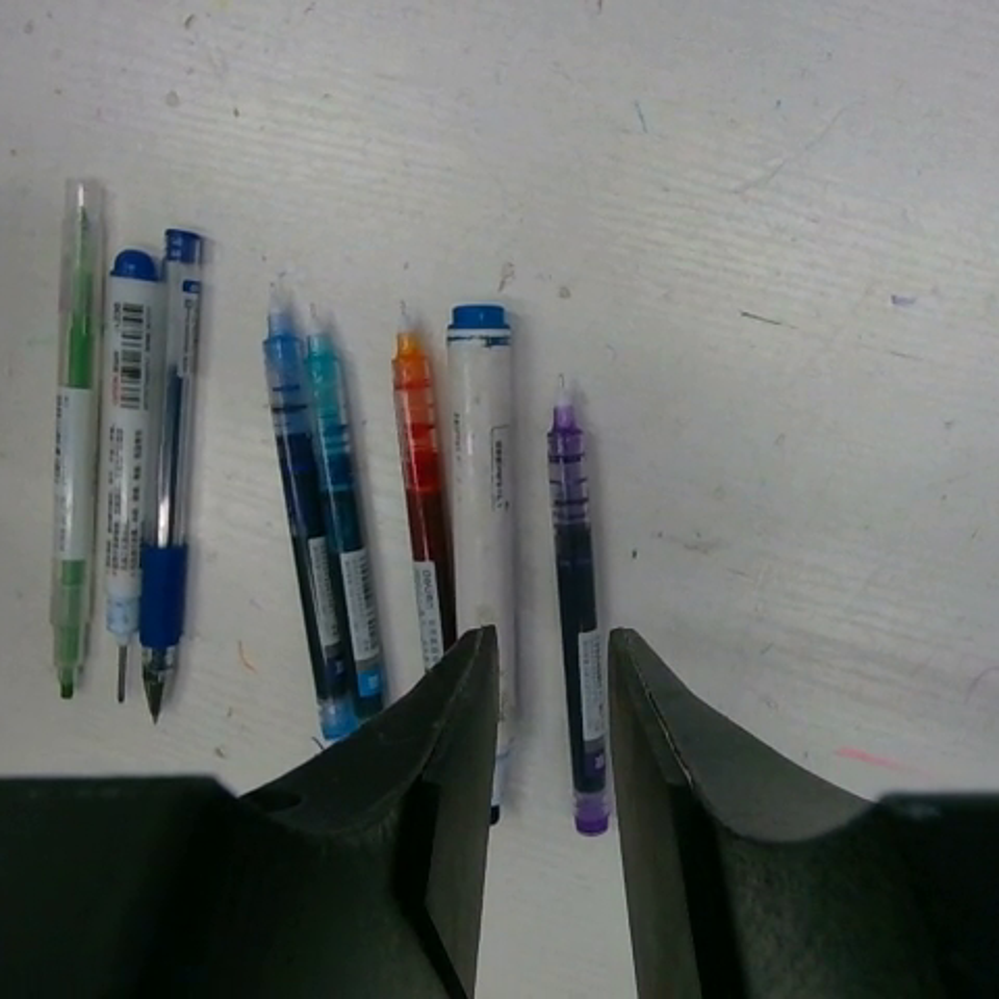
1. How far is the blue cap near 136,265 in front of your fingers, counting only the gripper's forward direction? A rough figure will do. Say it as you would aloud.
ninety-eight millimetres
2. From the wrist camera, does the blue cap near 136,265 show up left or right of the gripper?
left
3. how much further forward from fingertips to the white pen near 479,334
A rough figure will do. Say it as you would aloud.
seventy-three millimetres
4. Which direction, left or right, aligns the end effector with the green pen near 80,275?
left
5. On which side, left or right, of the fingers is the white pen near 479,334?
left
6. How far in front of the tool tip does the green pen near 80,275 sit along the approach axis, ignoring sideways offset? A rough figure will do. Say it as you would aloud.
one hundred one millimetres
